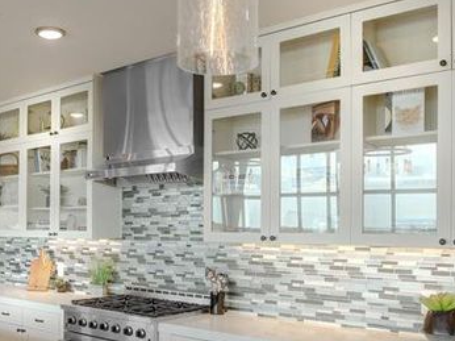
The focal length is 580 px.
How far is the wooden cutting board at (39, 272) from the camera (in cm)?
488.7
